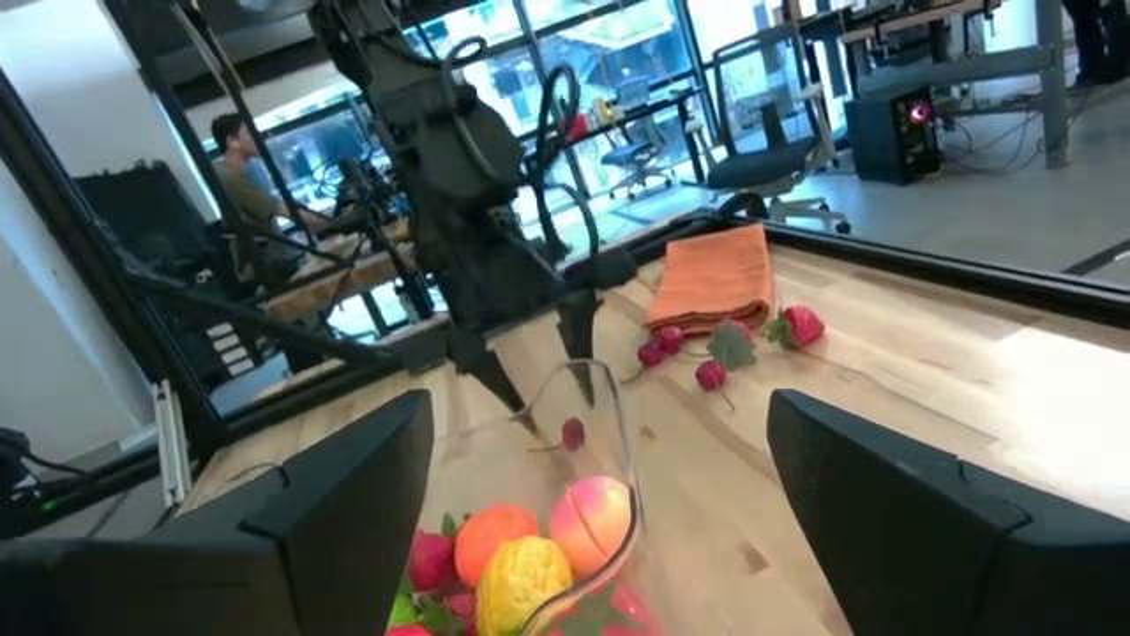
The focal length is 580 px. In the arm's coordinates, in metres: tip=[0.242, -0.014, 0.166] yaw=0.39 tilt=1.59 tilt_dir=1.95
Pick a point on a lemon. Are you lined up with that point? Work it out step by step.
Lemon: at (527, 575)
Going straight down, the gripper lands: below the picture
Error right in the picture: about -0.077 m
Error up in the picture: about 0.118 m
Picture right, in the arm's axes = (cos(yaw), sin(yaw)) = (cos(0.39), sin(0.39)) = (0.925, 0.380)
Picture up, in the arm's axes = (-sin(yaw), cos(yaw)) = (-0.380, 0.925)
Move = error right * picture right + error up * picture up = -0.077 * (0.925, 0.380) + 0.118 * (-0.380, 0.925) = (-0.116, 0.080) m
Goal = tip + move = (0.242, -0.014) + (-0.116, 0.080) = (0.126, 0.066) m
Length of the move = sqrt((-0.116)^2 + 0.080^2) = 0.141 m
Lined up (within 0.02 m)? 0.141 >= 0.02, so no
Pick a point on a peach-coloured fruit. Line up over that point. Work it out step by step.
Peach-coloured fruit: at (590, 518)
Going straight down, the gripper lands: below the picture
Error right in the picture: about -0.046 m
Error up in the picture: about 0.150 m
Picture right, in the arm's axes = (cos(yaw), sin(yaw)) = (cos(0.39), sin(0.39)) = (0.925, 0.380)
Picture up, in the arm's axes = (-sin(yaw), cos(yaw)) = (-0.380, 0.925)
Move = error right * picture right + error up * picture up = -0.046 * (0.925, 0.380) + 0.150 * (-0.380, 0.925) = (-0.100, 0.121) m
Goal = tip + move = (0.242, -0.014) + (-0.100, 0.121) = (0.142, 0.107) m
Length of the move = sqrt((-0.100)^2 + 0.121^2) = 0.157 m
Lined up before the move (within 0.02 m)? 0.157 >= 0.02, so no
